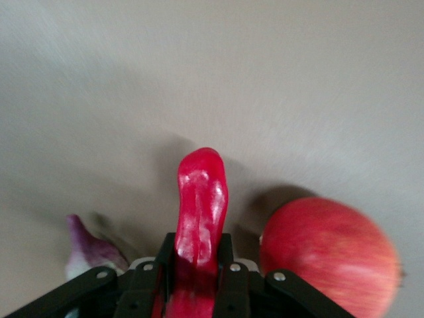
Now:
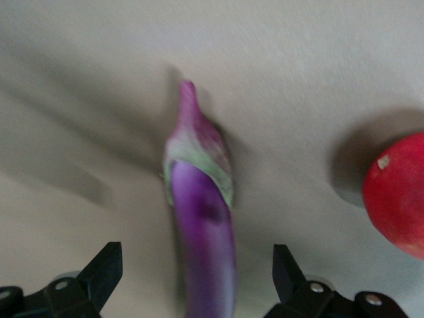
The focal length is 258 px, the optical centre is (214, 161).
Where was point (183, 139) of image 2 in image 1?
[74, 263]
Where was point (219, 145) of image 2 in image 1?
[111, 259]
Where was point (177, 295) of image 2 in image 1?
out of view
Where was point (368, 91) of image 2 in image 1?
[230, 183]
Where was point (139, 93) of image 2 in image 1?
[45, 230]
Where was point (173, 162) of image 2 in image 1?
hidden
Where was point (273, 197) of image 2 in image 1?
hidden
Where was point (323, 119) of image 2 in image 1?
hidden
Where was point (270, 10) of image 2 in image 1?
[128, 149]
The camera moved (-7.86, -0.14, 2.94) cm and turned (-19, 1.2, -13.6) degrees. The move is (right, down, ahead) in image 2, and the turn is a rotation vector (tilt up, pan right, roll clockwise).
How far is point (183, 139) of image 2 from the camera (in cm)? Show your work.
In image 1: (74, 263)
Lens distortion: small
Without the rotation = (74, 263) rotated by (19, -1.2, 13.6) degrees = (65, 140)
Disparity in x = 65 − 183 = -118 px
Pixels from centre = 65 − 214 = -149 px
Depth = (focal length × move right − pixels from centre × move ahead) ÷ disparity = (258 × (-7.86) − (-149) × 2.94) ÷ (-118) = (-2027.88 − (-438.06)) ÷ (-118) = -1589.82 ÷ (-118) = 13.5 cm
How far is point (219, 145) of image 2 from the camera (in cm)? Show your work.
In image 1: (111, 259)
Lens distortion: small
Without the rotation = (111, 259) rotated by (19, -1.2, 13.6) degrees = (101, 144)
Disparity in x = 101 − 219 = -118 px
Pixels from centre = 101 − 214 = -113 px
Depth = (focal length × move right − pixels from centre × move ahead) ÷ disparity = (258 × (-7.86) − (-113) × 2.94) ÷ (-118) = (-2027.88 − (-332.22)) ÷ (-118) = -1695.66 ÷ (-118) = 14.4 cm
